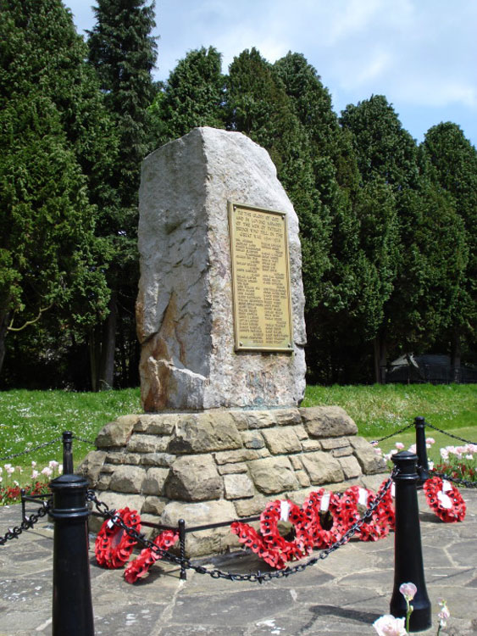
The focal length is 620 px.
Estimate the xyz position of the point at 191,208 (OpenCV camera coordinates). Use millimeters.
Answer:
(-475, -1099, 6230)

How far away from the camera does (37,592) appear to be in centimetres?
436

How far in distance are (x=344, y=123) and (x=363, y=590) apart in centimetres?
3032

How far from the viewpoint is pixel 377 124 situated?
30.5 meters

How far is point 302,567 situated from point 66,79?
2069 centimetres

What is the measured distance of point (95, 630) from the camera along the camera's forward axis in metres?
3.60

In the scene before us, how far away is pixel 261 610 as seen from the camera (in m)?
3.82

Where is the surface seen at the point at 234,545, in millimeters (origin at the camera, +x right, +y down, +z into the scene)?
(-34, 1838, 5027)

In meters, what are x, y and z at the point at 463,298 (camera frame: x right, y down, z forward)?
(10.81, -0.91, 29.83)

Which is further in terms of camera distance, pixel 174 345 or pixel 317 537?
pixel 174 345

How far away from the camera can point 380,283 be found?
81.0ft

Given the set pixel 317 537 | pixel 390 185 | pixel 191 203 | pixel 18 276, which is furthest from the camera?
pixel 390 185

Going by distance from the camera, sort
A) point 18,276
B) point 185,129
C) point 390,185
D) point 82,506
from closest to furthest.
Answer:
point 82,506, point 18,276, point 185,129, point 390,185

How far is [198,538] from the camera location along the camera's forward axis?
4828 mm

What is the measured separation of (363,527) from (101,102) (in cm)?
2013

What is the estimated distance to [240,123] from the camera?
2270 cm

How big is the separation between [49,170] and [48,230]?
67.7 inches

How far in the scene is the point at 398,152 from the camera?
30000 mm

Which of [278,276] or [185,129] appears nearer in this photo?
[278,276]

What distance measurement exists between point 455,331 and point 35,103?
2197 centimetres

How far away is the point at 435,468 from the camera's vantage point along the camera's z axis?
9078 millimetres

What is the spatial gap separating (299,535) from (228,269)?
101 inches
